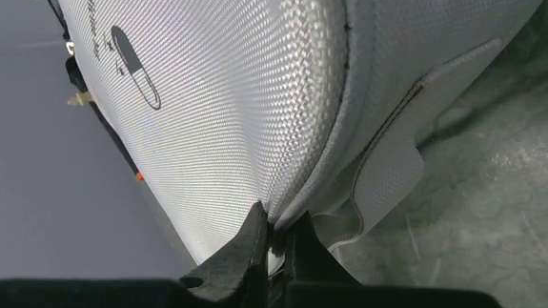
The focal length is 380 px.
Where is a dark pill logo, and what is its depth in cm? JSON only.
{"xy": [129, 55], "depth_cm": 16.1}
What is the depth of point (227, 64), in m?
0.107
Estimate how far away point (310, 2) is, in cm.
7.0
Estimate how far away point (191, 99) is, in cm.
13.7
